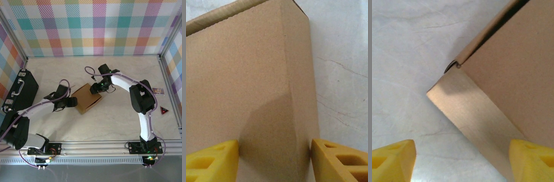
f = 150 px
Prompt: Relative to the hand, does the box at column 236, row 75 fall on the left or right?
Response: Left.

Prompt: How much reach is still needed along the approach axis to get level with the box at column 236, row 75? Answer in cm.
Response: About 1.4 cm.

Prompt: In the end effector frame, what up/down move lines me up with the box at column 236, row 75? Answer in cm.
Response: Up by 4.2 cm.

